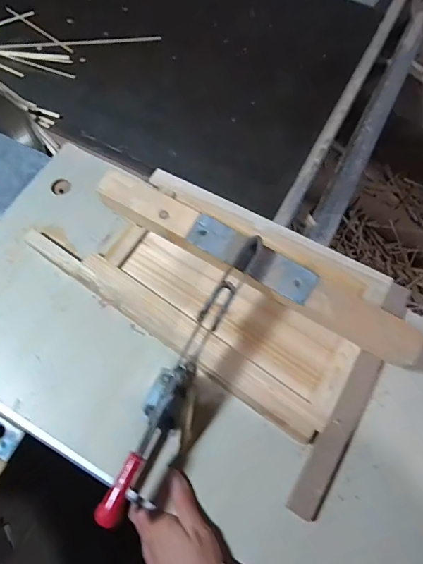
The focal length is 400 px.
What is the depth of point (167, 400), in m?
0.45
